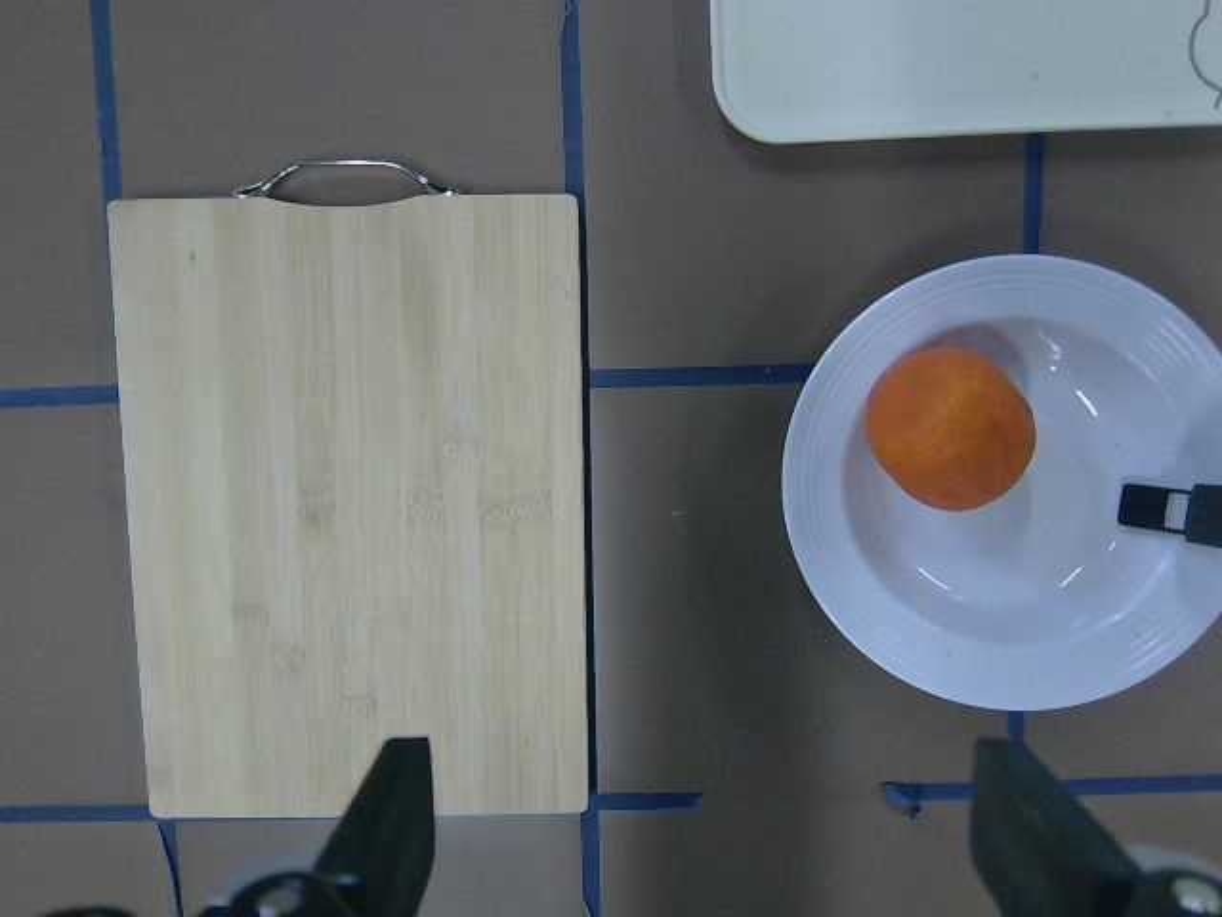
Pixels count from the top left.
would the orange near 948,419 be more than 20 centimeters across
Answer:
no
